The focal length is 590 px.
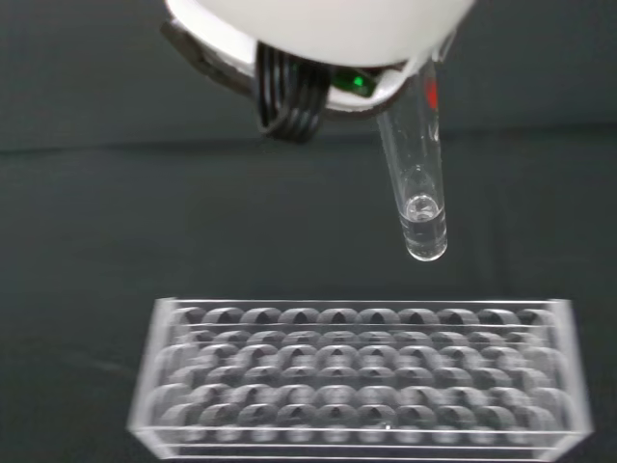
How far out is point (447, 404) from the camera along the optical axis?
1.318 ft

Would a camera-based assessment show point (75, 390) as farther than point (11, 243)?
No

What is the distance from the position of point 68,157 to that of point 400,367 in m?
0.355

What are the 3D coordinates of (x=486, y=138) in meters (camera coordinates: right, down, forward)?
(0.158, -0.085, 0.534)

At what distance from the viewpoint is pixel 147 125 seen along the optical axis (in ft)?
1.853

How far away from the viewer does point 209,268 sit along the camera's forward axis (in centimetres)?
47.4

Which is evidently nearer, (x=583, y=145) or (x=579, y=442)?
(x=579, y=442)

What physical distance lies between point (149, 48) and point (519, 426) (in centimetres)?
50.3

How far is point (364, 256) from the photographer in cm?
47.4

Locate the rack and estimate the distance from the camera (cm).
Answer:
[362, 382], 41.3 cm

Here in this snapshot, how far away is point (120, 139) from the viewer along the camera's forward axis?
55.7cm

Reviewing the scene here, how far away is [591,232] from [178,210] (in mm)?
340

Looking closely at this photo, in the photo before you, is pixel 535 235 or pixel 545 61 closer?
pixel 535 235

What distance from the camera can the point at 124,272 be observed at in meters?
0.477

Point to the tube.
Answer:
(416, 183)

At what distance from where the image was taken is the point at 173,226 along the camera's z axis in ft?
1.637

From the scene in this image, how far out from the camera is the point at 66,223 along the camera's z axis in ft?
1.663

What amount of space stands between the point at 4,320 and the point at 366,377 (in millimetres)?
281

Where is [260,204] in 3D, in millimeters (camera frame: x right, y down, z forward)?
(-44, -25, 507)
